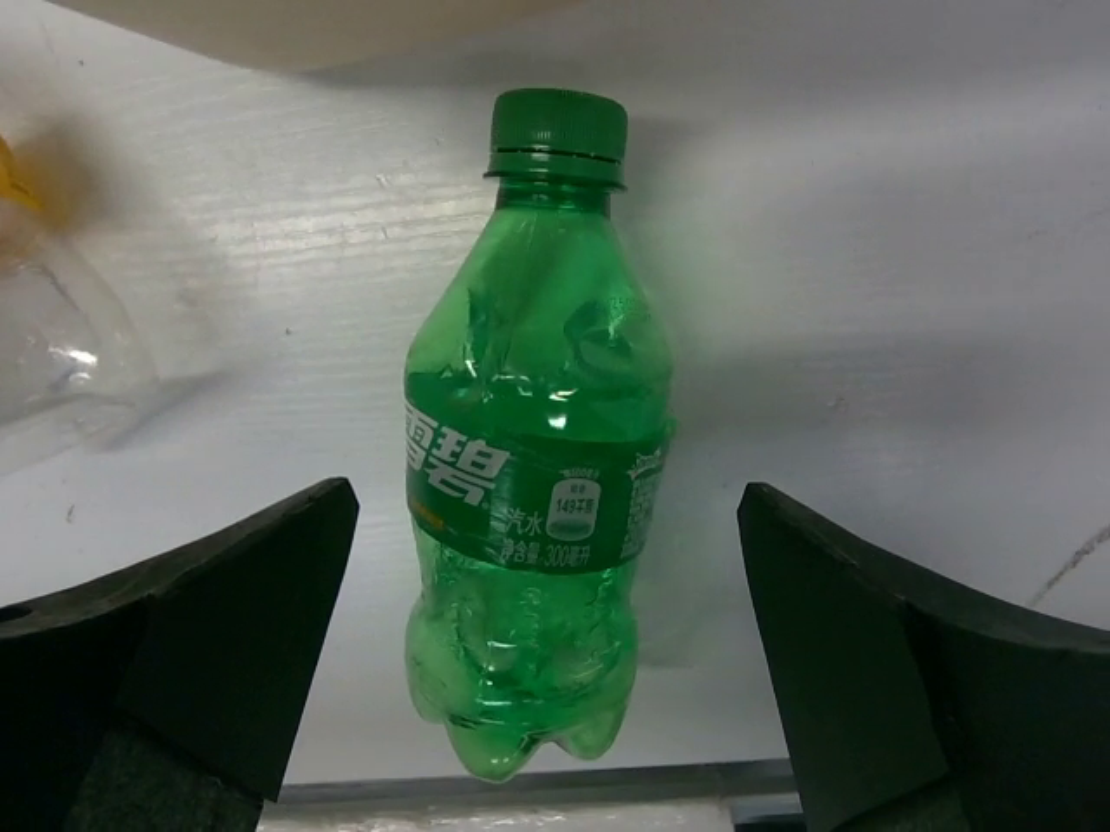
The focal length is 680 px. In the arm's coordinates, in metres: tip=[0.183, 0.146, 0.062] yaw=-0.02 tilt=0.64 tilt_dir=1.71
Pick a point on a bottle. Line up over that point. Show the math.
Bottle: at (538, 371)
Going straight down, the gripper lands at: (543, 498)
Offset right in the image ≈ 0.000 m
Offset up in the image ≈ 0.030 m
Image right, in the arm's axes = (cos(yaw), sin(yaw)) = (cos(-0.02), sin(-0.02)) = (1.000, -0.020)
Image up, in the arm's axes = (-sin(yaw), cos(yaw)) = (0.020, 1.000)
Move = offset right × image right + offset up × image up = 0.000 × (1.000, -0.020) + 0.030 × (0.020, 1.000) = (0.001, 0.030) m
Target = tip + move = (0.183, 0.146) + (0.001, 0.030) = (0.184, 0.176) m
Length of the move = √(0.001² + 0.030²) = 0.030 m
Lined up already (within 0.02 m)? 0.030 ≥ 0.02, so no
